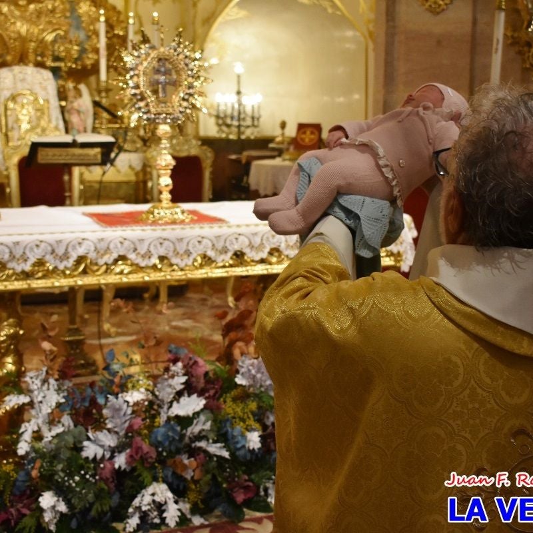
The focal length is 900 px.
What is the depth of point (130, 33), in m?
4.359
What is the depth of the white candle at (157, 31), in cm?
399.8
